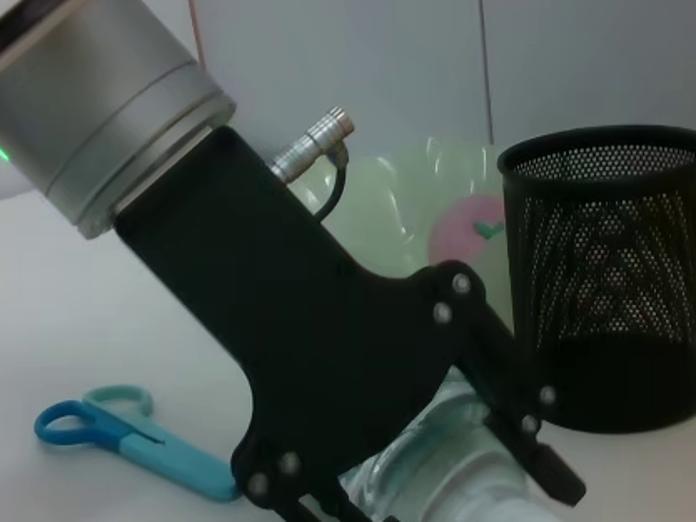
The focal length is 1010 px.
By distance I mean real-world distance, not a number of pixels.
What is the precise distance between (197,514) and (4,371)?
0.20m

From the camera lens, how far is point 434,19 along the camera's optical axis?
26.18 inches

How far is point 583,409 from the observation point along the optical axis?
0.40 metres

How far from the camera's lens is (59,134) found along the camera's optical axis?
23.9 cm

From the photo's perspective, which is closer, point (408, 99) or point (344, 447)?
point (344, 447)

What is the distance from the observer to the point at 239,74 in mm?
912

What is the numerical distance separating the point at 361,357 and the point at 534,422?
0.06 m

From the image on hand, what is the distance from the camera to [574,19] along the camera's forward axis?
56.6cm

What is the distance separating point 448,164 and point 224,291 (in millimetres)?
391

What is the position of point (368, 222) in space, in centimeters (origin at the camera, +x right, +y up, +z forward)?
(1.2, 2.3, 60.9)

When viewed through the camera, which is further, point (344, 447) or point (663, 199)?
point (663, 199)

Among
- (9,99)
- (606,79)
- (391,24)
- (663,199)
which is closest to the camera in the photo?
(9,99)

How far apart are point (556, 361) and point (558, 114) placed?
0.782ft

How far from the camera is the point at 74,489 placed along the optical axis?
0.41 meters

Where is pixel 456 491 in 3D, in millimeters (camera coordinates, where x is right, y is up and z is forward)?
(30, -65, 282)

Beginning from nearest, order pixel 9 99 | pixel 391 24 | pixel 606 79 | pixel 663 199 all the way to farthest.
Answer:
pixel 9 99, pixel 663 199, pixel 606 79, pixel 391 24

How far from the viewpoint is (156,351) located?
21.04 inches

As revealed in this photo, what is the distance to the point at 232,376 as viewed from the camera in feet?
1.62

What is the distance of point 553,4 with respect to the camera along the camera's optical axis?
575mm

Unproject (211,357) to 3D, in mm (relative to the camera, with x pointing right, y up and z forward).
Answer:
(-70, -50, 519)

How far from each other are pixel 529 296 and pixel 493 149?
0.24m

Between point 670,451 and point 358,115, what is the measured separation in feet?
1.46

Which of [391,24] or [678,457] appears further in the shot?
[391,24]
